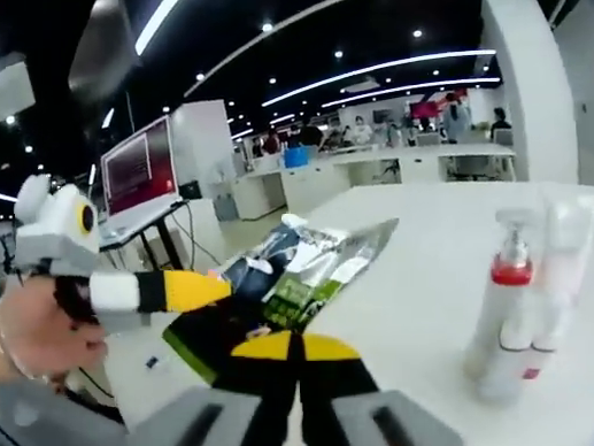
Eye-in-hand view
How far away does the dark foil sachet at (293, 285) sit from the point where this was shot? 0.5 ft
What's the camera depth reading for point (334, 283)? 0.5 ft
Need the farther of point (253, 125) and point (371, 154) from the camera. point (253, 125)
In this picture, how far from the camera is point (129, 250)? 4.8 ft
Which has the larger depth value, point (209, 118) or point (200, 221)? point (209, 118)
How far does point (291, 310) lie from the point of view of this shot? 0.5 ft
